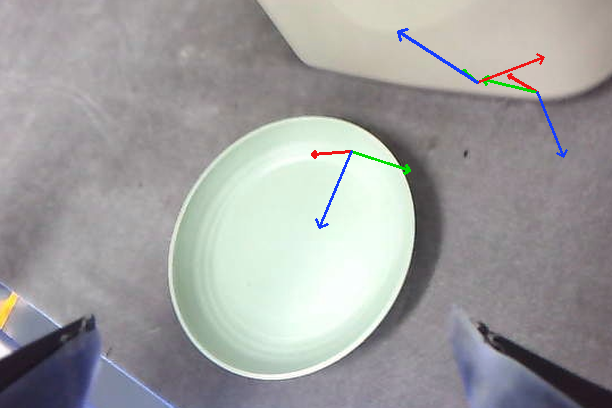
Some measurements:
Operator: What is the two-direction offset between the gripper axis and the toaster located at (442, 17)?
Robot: 9.0 cm right, 7.9 cm up
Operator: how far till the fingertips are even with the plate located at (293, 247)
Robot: 24.1 cm
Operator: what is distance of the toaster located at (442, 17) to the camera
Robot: 28.4 cm
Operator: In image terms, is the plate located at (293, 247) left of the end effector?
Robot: no
